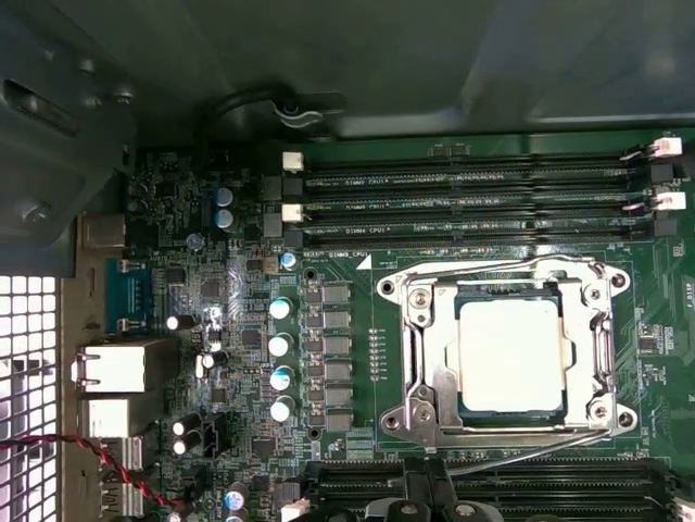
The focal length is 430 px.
Q: Determine the distance from the pale square cpu at column 510, row 352 to the green motherboard at column 358, row 327.
A: ~0.061 meters
Q: How far away from the viewer does the pale square cpu at column 510, row 352 sit?
A: ~0.168 meters
Q: What distance separates the green motherboard at column 358, row 327 from the camera?
A: ~0.179 meters
Q: Compute the depth of the silvery cpu cover at column 434, row 385 in camera coordinates.
A: ~0.171 meters
